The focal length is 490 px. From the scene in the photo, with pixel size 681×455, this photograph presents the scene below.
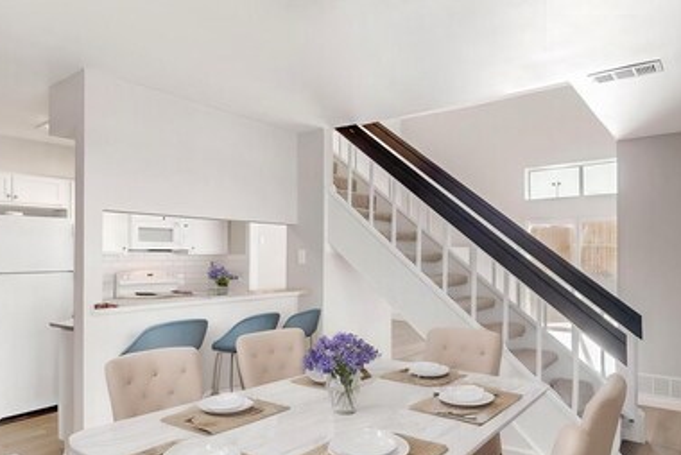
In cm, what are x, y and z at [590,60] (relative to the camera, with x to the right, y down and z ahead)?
(138, -91, 255)

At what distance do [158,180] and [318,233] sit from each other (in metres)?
1.33

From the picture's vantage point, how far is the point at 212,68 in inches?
119

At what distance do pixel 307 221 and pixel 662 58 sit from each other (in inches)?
113

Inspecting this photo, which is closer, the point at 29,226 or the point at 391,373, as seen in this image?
the point at 391,373

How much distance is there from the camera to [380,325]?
15.5ft

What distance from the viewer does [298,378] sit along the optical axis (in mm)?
2308

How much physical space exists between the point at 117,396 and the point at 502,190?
19.0 ft

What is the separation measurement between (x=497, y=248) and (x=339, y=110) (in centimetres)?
157

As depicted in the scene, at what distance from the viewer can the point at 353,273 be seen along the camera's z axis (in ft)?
14.7

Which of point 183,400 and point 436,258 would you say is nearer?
point 183,400

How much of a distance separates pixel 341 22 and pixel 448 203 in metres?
1.60

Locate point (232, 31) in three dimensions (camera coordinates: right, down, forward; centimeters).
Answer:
(-50, -94, 249)

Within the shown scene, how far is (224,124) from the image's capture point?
3.90 metres

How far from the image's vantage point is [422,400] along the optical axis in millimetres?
1902

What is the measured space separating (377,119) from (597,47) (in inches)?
73.5

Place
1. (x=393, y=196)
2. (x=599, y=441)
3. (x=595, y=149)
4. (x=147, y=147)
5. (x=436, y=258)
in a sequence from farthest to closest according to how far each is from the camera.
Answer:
1. (x=595, y=149)
2. (x=393, y=196)
3. (x=436, y=258)
4. (x=147, y=147)
5. (x=599, y=441)

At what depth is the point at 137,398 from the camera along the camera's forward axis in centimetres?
213

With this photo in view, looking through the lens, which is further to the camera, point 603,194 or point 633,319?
point 603,194

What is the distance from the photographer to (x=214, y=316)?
3.79 m

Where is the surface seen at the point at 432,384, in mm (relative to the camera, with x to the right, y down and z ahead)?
(431, 717, 2140)

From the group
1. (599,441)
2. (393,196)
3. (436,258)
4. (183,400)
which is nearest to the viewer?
(599,441)

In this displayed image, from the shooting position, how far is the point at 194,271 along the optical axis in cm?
566
